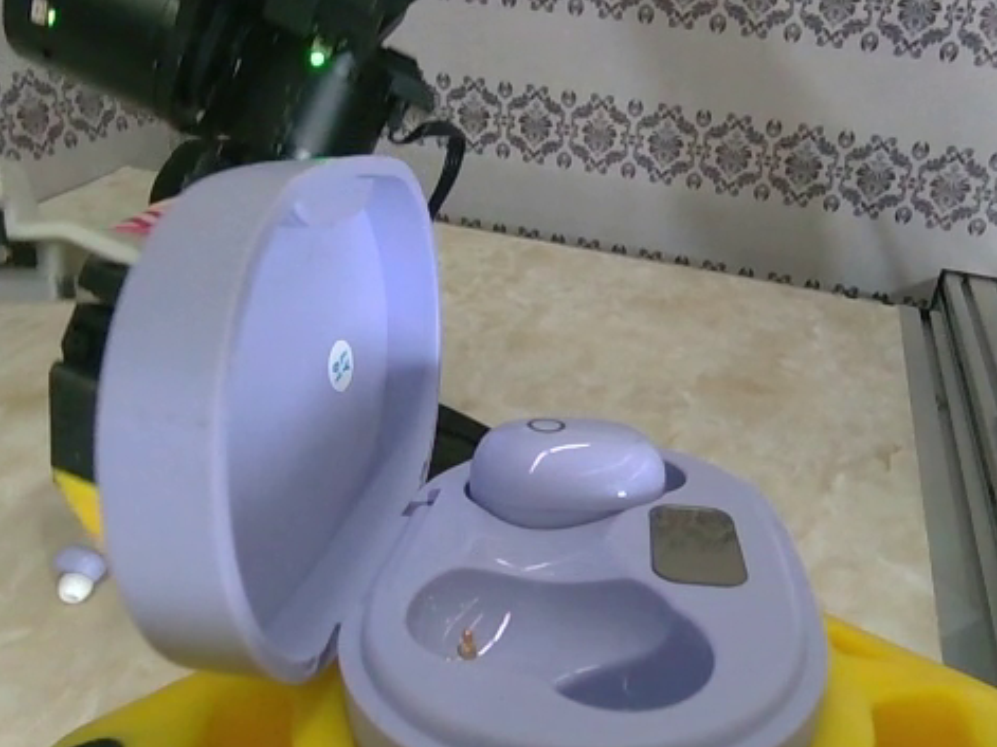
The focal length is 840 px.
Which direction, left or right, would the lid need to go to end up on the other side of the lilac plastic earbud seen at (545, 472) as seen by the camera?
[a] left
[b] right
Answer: b
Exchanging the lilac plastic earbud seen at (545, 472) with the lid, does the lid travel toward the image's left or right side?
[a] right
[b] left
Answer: a
